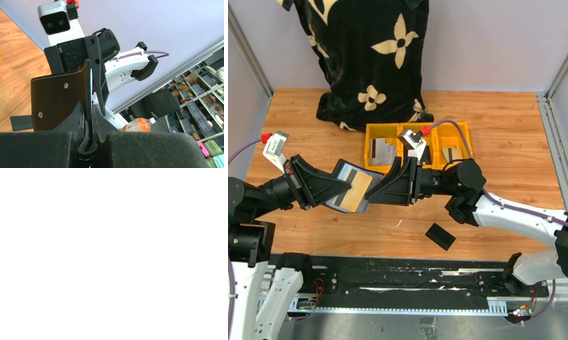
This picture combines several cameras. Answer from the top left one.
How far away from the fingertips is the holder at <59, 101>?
39 mm
